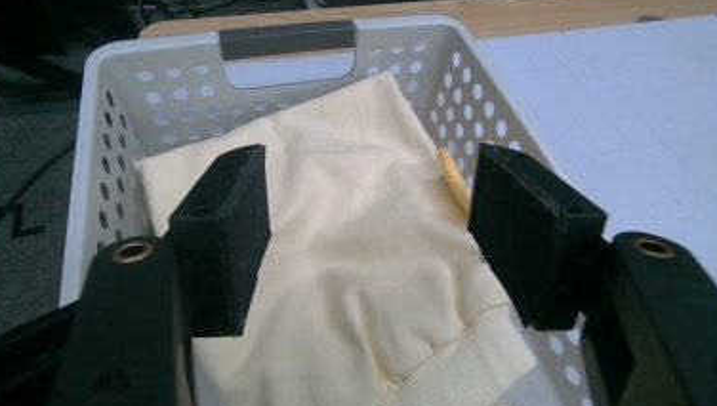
Question: Pixel <128, 27> vs pixel <159, 197>: how much deeper into the scene is the first?
[a] 43 inches
[b] 81 inches
Answer: [a] 43 inches

Question: Give me the depth of the pale yellow knit garment at <355, 269>.
[a] 8 inches
[b] 4 inches
Answer: [a] 8 inches

Question: How much greater is the camera distance to pixel <584, 58> than to pixel <561, 262>?
[a] 12 inches
[b] 7 inches
Answer: [a] 12 inches

Question: How far do you reckon the pale yellow knit garment at <355, 269> is from pixel <403, 140>? No need to be exact.
Answer: 3 inches

Question: For this image, determine the depth of pixel <121, 77>.
[a] 8 inches
[b] 17 inches
Answer: [a] 8 inches

Question: depth of pixel <403, 140>
[a] 5 inches
[b] 10 inches
[c] 3 inches
Answer: [b] 10 inches

